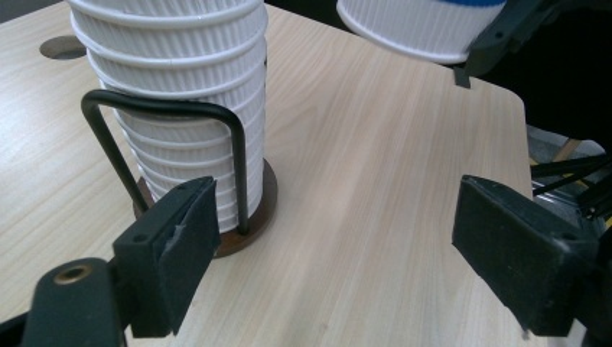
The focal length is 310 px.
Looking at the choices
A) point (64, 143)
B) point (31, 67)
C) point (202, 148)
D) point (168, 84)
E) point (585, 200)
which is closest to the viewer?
point (168, 84)

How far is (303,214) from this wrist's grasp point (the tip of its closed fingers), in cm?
14.5

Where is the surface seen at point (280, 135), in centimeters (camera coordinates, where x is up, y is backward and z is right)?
(3.8, -31.0, -2.5)

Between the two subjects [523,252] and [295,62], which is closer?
[523,252]

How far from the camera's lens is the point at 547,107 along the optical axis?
3.945 ft

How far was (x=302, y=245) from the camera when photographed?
0.239m

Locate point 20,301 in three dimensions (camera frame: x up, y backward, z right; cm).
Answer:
(-7.7, -18.9, -17.3)

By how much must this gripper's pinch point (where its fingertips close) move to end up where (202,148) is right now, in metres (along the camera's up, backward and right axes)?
(0.020, -0.038, -0.060)

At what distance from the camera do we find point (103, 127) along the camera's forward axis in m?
0.145

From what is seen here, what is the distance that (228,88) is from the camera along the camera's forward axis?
0.443 ft

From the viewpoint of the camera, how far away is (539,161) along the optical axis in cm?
139.1

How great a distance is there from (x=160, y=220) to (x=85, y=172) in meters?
0.228

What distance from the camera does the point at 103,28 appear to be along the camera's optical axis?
0.111m

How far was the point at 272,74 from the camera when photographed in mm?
372

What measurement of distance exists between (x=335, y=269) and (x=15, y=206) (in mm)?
236

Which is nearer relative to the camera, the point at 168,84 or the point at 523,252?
the point at 523,252

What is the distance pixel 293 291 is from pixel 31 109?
0.940ft

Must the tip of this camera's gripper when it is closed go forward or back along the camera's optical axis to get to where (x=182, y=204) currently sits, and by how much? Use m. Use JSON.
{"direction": "back", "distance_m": 0.034}

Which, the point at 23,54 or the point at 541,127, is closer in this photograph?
the point at 23,54

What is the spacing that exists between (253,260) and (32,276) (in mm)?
139

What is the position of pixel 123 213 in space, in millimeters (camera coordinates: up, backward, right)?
(-30, -233, -137)

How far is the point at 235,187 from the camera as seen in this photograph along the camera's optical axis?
18.3 centimetres

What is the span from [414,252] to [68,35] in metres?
0.438

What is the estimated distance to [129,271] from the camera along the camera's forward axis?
6.5 cm

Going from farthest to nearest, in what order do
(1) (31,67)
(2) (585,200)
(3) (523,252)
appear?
(2) (585,200)
(1) (31,67)
(3) (523,252)

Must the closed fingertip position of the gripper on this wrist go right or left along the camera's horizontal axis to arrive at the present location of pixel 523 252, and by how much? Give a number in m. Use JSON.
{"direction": "right", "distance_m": 0.033}

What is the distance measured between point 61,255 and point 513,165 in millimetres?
413
